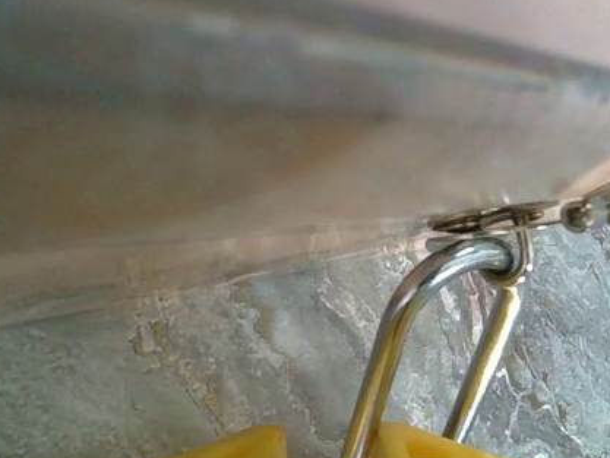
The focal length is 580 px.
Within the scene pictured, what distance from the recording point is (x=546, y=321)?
0.604 ft

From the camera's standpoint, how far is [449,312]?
155 millimetres

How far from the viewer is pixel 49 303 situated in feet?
0.31

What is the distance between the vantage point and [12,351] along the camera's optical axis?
8.8 centimetres

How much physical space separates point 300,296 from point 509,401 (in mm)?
78

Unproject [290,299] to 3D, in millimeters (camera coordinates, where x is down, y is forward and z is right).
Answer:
(15, 123, -3)

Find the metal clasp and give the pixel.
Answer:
[574,201]

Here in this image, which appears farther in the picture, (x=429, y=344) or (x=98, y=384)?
(x=429, y=344)

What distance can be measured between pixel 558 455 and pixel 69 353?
5.75 inches

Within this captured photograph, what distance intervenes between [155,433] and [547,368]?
0.13m

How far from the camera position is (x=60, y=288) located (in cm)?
9.5

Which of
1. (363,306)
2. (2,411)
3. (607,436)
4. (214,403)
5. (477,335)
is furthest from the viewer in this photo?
(607,436)

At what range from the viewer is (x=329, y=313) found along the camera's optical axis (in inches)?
5.07

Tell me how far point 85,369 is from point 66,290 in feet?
0.04

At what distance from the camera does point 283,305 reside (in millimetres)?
122

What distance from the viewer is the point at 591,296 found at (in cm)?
20.8

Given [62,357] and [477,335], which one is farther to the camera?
[477,335]

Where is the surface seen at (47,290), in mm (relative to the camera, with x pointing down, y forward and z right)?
(10, 93, -42)
